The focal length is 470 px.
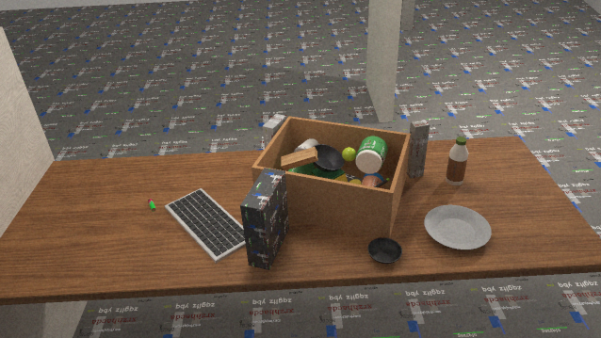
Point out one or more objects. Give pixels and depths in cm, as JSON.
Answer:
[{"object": "block", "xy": [299, 158], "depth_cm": 139.5}, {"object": "bowl", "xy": [384, 250], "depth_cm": 128.8}, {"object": "bottle", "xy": [457, 162], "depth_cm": 145.4}]

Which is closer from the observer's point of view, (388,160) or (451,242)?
(451,242)

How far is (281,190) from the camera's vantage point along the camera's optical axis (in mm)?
1244

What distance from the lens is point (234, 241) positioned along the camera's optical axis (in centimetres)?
131.9

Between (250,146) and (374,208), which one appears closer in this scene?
(374,208)

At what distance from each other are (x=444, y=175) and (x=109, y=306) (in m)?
1.40

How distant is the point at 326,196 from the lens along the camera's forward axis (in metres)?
1.30

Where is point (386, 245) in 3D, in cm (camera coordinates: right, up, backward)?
(23.4, -20.7, -129.9)

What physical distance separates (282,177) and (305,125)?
36.1cm

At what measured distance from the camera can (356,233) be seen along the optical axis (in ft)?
4.42

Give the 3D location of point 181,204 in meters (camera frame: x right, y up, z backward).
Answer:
(-0.366, -0.110, -1.454)

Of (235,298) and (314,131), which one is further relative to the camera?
(235,298)

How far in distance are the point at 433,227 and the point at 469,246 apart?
110 millimetres

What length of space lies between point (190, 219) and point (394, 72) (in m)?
1.79

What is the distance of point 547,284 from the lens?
1.93 meters

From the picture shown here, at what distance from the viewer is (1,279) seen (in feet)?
4.14

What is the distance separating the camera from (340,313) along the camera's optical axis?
1.86m

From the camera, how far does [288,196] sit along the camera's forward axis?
4.440 ft
